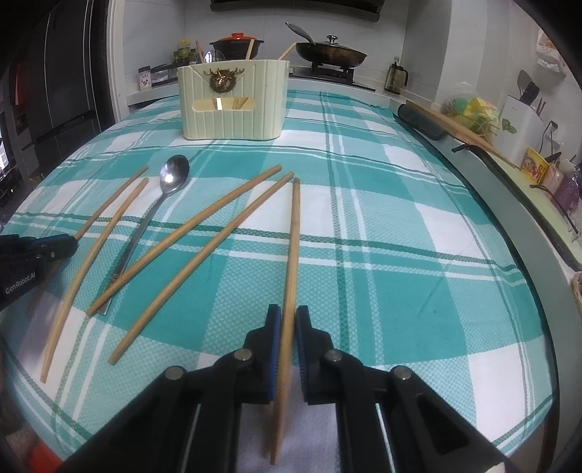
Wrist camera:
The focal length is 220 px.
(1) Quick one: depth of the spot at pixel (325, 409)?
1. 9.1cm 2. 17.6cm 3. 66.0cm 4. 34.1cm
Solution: 1.
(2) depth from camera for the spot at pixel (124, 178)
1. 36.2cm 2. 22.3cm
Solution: 2.
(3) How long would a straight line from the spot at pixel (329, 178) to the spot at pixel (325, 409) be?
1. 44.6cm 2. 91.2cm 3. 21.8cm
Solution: 3.
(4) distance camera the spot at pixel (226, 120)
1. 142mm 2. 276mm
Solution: 2.
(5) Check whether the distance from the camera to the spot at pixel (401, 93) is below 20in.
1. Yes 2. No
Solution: 2.
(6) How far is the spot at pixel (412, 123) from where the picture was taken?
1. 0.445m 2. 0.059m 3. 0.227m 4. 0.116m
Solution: 1.
